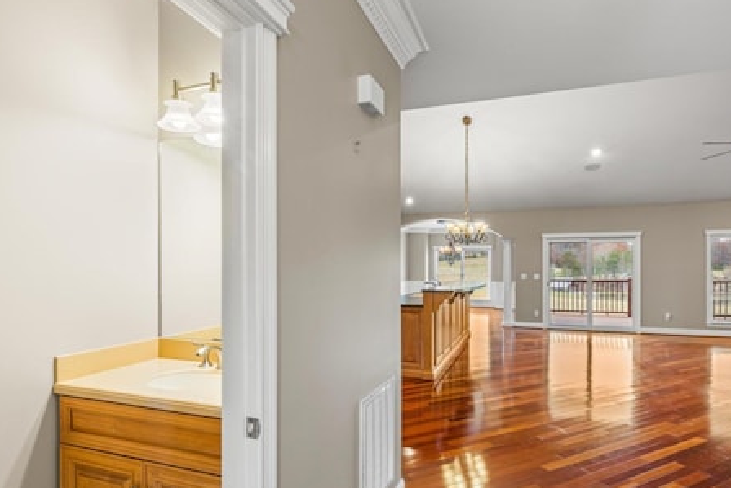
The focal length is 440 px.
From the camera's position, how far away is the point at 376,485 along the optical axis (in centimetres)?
203

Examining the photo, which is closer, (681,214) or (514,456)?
(514,456)

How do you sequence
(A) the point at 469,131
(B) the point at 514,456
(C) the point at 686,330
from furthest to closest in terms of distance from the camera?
(C) the point at 686,330 → (A) the point at 469,131 → (B) the point at 514,456

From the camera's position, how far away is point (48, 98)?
1874 millimetres

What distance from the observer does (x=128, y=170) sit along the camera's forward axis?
2156 millimetres

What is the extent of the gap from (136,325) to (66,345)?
33 centimetres

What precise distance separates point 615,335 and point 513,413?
5.41 meters

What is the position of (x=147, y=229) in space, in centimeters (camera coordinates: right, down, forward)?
(-106, -6, 224)

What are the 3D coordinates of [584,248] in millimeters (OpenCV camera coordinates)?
(4542, 116, 8869)

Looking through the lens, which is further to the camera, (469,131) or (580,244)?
(580,244)

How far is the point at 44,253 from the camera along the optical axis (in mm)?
1826

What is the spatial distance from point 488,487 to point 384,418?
946mm

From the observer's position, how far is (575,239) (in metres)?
8.92

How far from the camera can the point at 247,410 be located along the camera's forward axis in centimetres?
122

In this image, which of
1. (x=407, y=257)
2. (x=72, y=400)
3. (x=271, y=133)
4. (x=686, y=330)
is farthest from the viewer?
(x=407, y=257)

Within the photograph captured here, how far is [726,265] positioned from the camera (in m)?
7.89

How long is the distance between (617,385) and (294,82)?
4880mm

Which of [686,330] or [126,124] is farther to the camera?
[686,330]

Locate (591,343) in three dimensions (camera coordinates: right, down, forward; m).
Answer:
(3.83, 1.69, 7.16)

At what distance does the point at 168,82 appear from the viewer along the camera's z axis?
231cm

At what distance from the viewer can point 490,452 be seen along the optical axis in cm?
301

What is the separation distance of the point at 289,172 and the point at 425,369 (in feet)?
13.3

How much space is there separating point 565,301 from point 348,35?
8572mm
